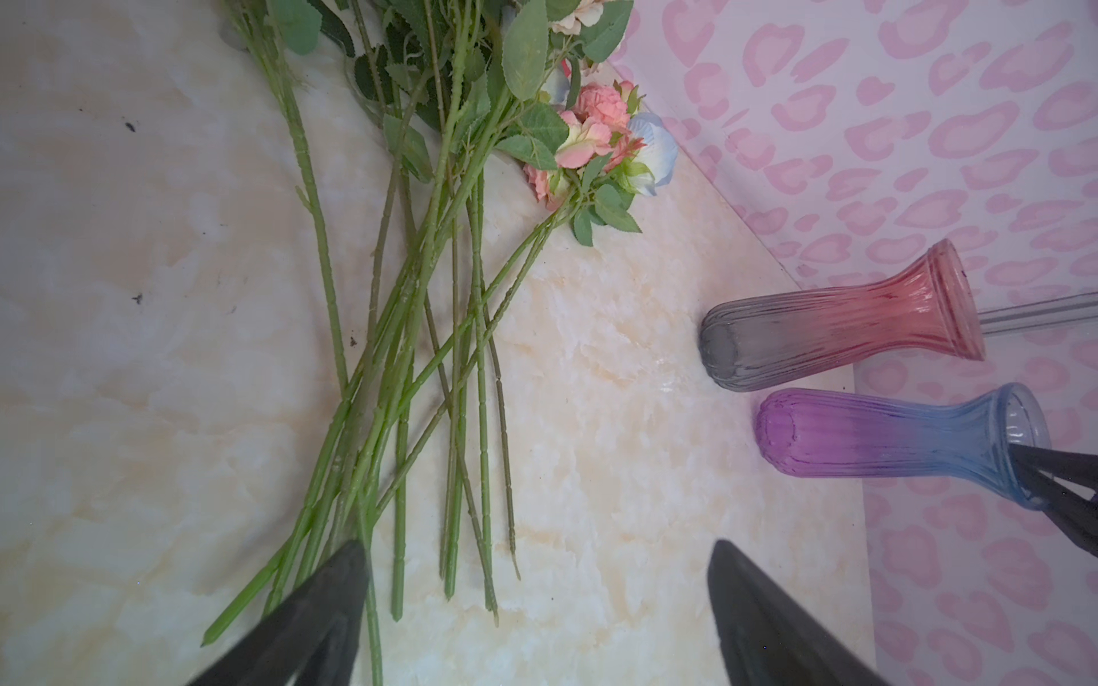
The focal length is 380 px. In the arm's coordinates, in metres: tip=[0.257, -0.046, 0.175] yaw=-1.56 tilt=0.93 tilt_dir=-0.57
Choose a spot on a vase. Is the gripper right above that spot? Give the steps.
Vase: at (772, 339)
Spot straight below the gripper: (366, 506)
Offset right in the picture ≈ 0.369 m
Offset up in the picture ≈ 0.133 m
Picture right, in the arm's axes = (cos(yaw), sin(yaw)) = (cos(-1.56), sin(-1.56)) = (0.011, -1.000)
Picture up, in the arm's axes = (-sin(yaw), cos(yaw)) = (1.000, 0.011)
Move = offset right × picture right + offset up × picture up = 0.369 × (0.011, -1.000) + 0.133 × (1.000, 0.011) = (0.137, -0.368) m
Goal = tip + move = (0.257, -0.046) + (0.137, -0.368) = (0.394, -0.414) m
Distance to move = √(0.137² + (-0.368)²) = 0.393 m
Lined up (within 0.02 m)? 0.393 ≥ 0.02, so no
